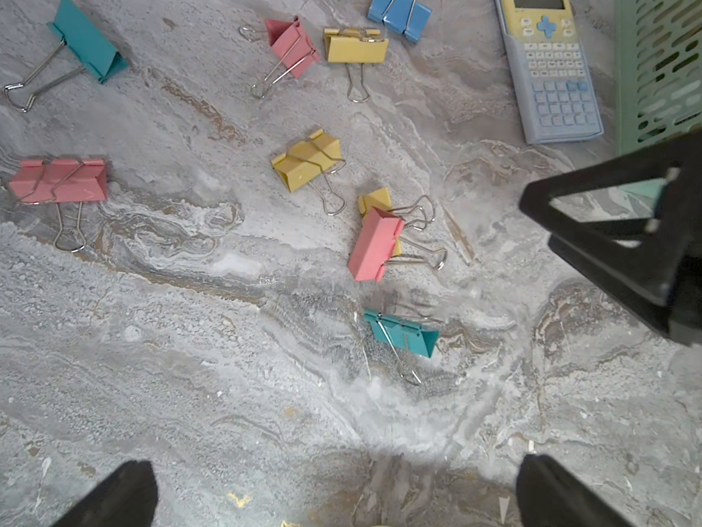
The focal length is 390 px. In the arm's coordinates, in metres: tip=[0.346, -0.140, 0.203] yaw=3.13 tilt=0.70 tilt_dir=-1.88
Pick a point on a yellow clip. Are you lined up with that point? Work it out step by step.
Yellow clip: at (375, 198)
Where the gripper would land if it went straight down: (272, 380)
Error right in the image ≈ 0.075 m
Error up in the image ≈ 0.127 m
Image right, in the arm's axes = (cos(yaw), sin(yaw)) = (cos(3.13), sin(3.13)) = (-1.000, 0.012)
Image up, in the arm's axes = (-sin(yaw), cos(yaw)) = (-0.012, -1.000)
Move = error right × image right + error up × image up = 0.075 × (-1.000, 0.012) + 0.127 × (-0.012, -1.000) = (-0.077, -0.126) m
New position = tip + move = (0.346, -0.140) + (-0.077, -0.126) = (0.269, -0.266) m
Length of the move = √((-0.077)² + (-0.126)²) = 0.148 m
Lined up (within 0.02 m)? 0.148 ≥ 0.02, so no
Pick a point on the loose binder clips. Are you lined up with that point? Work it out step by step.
Loose binder clips: at (308, 169)
Where the gripper would land if it went straight down: (272, 380)
Error right in the image ≈ 0.021 m
Error up in the image ≈ 0.144 m
Image right, in the arm's axes = (cos(yaw), sin(yaw)) = (cos(3.13), sin(3.13)) = (-1.000, 0.012)
Image up, in the arm's axes = (-sin(yaw), cos(yaw)) = (-0.012, -1.000)
Move = error right × image right + error up × image up = 0.021 × (-1.000, 0.012) + 0.144 × (-0.012, -1.000) = (-0.023, -0.144) m
New position = tip + move = (0.346, -0.140) + (-0.023, -0.144) = (0.323, -0.284) m
Length of the move = √((-0.023)² + (-0.144)²) = 0.146 m
Lined up (within 0.02 m)? 0.146 ≥ 0.02, so no
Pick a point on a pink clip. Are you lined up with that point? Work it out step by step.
Pink clip: at (374, 247)
Where the gripper would land if it went straight down: (272, 380)
Error right in the image ≈ 0.068 m
Error up in the image ≈ 0.089 m
Image right, in the arm's axes = (cos(yaw), sin(yaw)) = (cos(3.13), sin(3.13)) = (-1.000, 0.012)
Image up, in the arm's axes = (-sin(yaw), cos(yaw)) = (-0.012, -1.000)
Move = error right × image right + error up × image up = 0.068 × (-1.000, 0.012) + 0.089 × (-0.012, -1.000) = (-0.069, -0.088) m
New position = tip + move = (0.346, -0.140) + (-0.069, -0.088) = (0.277, -0.228) m
Length of the move = √((-0.069)² + (-0.088)²) = 0.112 m
Lined up (within 0.02 m)? 0.112 ≥ 0.02, so no
